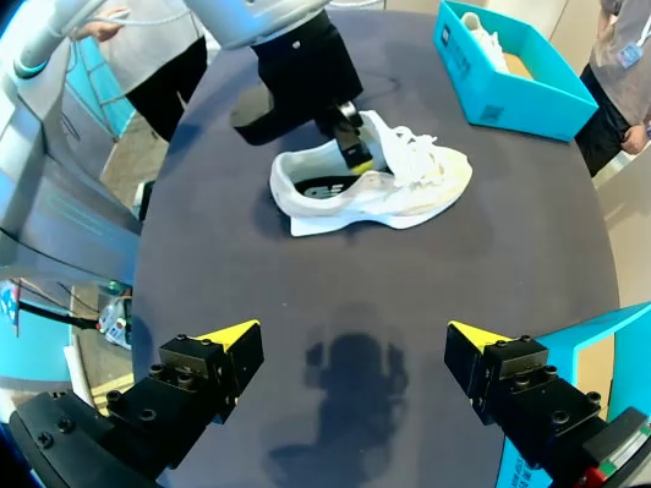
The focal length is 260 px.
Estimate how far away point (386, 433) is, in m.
0.28
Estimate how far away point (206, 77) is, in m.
0.53
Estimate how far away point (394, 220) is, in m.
0.36
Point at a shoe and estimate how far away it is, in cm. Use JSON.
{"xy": [415, 181], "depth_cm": 31.2}
